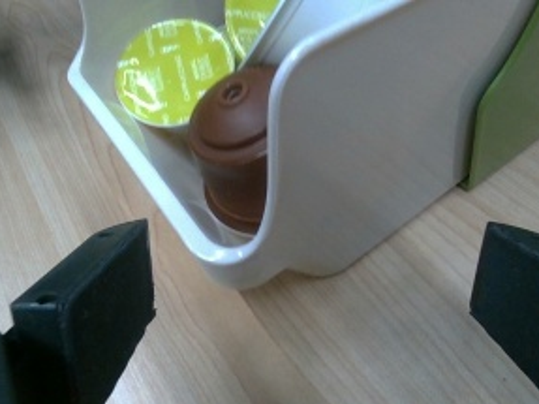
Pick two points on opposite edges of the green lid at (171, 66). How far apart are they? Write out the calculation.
Physical size ≈ 5.2 cm
Edge pixels: (131, 113), (207, 25)
Size in the image = √((207 - 131)² + (113 - 25)²) = 116 px
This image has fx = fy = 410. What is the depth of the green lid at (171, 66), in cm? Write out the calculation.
Depth = focal length · physical size / size in the image = 410 · 5.2 / 116 = 18.4 cm
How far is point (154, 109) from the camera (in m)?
0.172
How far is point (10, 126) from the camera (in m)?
0.240
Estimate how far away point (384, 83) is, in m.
0.095
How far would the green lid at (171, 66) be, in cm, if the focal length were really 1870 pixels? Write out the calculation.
Depth = focal length · physical size / size in the image = 1870 · 5.2 / 116 = 83.8 cm
